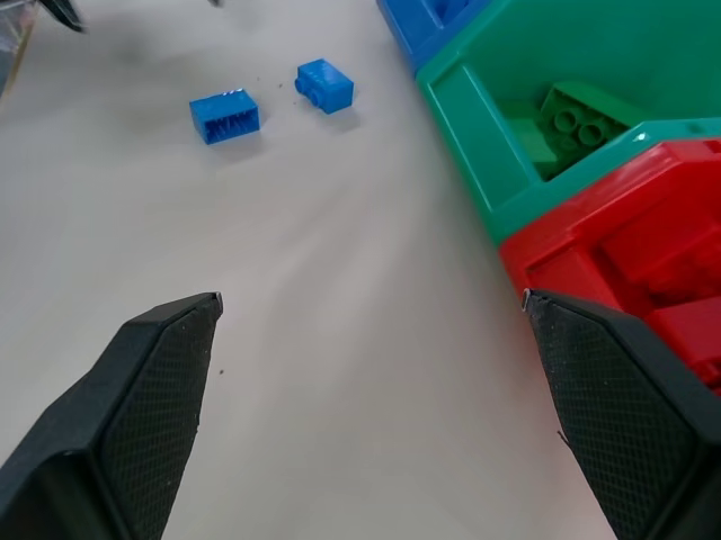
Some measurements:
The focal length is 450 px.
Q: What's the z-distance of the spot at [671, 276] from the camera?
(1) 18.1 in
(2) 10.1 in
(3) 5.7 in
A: (3)
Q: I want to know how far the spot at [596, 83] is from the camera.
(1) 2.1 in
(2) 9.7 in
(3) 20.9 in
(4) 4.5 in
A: (2)
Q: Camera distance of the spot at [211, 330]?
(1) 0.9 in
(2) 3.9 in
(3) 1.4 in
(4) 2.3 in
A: (2)
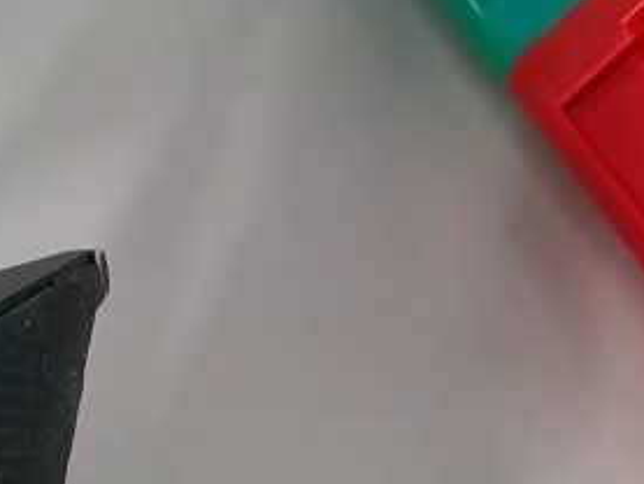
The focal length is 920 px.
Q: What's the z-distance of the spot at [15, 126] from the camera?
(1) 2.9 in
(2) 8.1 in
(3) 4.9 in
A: (2)
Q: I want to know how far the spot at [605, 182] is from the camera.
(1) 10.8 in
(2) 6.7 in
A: (2)
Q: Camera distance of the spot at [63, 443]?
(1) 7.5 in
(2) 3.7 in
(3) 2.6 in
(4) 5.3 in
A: (2)
